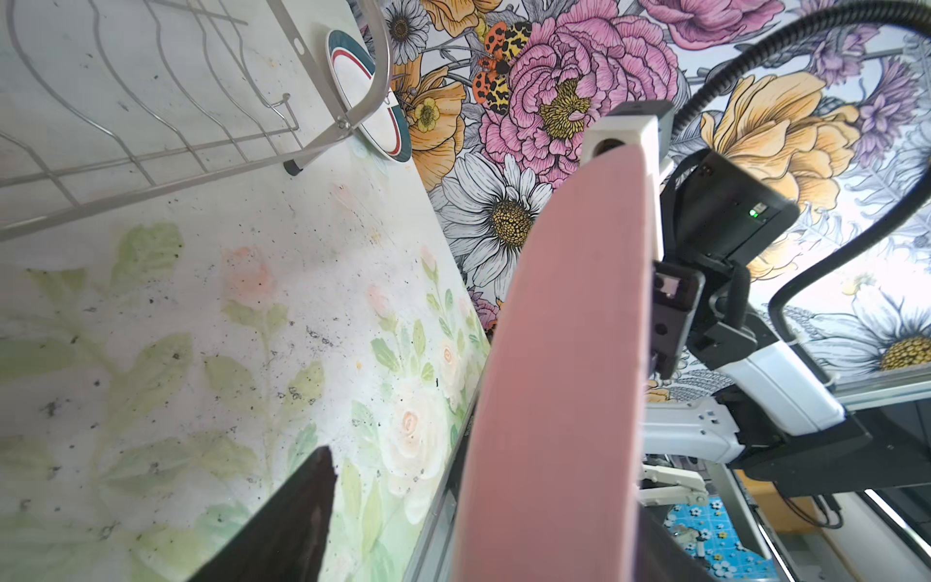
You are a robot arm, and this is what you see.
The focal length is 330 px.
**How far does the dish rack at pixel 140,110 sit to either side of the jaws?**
8.4 in to the left or so.

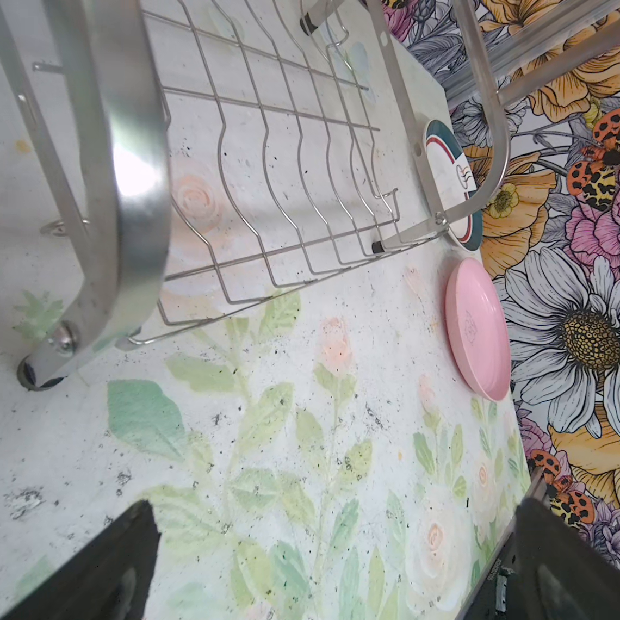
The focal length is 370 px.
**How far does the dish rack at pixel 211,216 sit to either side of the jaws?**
3.4 in to the left or so.

